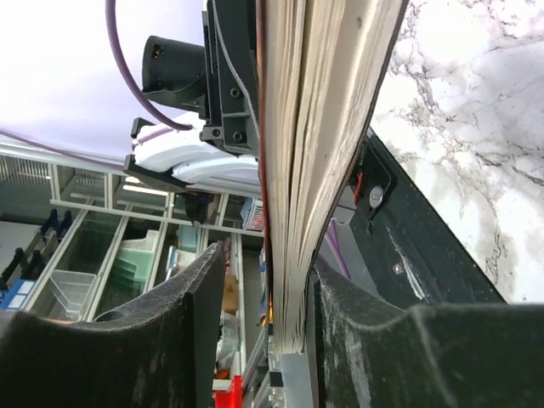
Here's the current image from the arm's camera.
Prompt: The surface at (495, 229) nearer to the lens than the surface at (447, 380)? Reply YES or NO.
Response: NO.

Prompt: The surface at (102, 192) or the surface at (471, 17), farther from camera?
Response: surface at (102, 192)

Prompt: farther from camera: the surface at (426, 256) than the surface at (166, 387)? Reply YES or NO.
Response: YES.

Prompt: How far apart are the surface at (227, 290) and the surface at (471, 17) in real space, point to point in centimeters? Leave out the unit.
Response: 224.9

